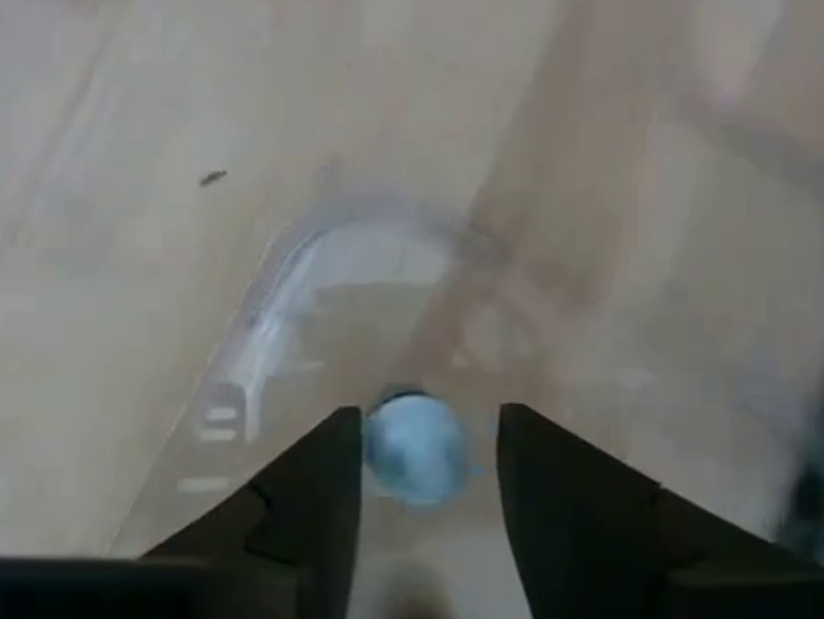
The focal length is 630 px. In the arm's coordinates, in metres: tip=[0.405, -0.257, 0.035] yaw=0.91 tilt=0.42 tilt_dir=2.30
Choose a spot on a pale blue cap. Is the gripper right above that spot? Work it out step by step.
Pale blue cap: at (413, 447)
Where the gripper would land: (404, 429)
Gap right in the image ≈ 0.002 m
Gap up in the image ≈ -0.002 m
Image right, in the arm's axes = (cos(yaw), sin(yaw)) = (cos(0.91), sin(0.91)) = (0.614, 0.790)
Image up, in the arm's axes = (-sin(yaw), cos(yaw)) = (-0.790, 0.614)
Move = gap right × image right + gap up × image up = 0.002 × (0.614, 0.790) + (-0.002) × (-0.790, 0.614) = (0.003, 0.000) m
Goal = tip + move = (0.405, -0.257) + (0.003, 0.000) = (0.408, -0.257) m
Distance to move = √(0.003² + 0.000²) = 0.003 m
Lined up (within 0.02 m)? 0.003 < 0.02, so yes
